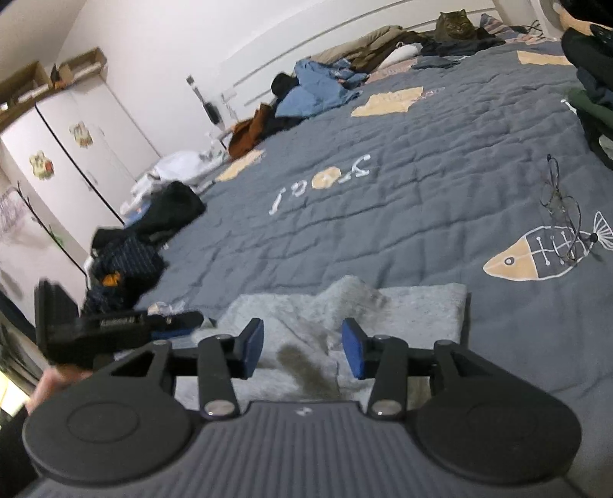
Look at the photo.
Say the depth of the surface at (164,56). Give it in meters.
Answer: around 1.590 meters
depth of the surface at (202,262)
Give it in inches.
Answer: around 19.9 inches
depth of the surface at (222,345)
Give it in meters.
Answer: around 0.096 meters
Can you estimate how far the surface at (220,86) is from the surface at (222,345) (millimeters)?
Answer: around 2108 millimeters
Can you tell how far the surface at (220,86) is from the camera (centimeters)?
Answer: around 170.0 centimeters
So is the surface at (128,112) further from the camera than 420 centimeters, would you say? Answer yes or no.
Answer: no
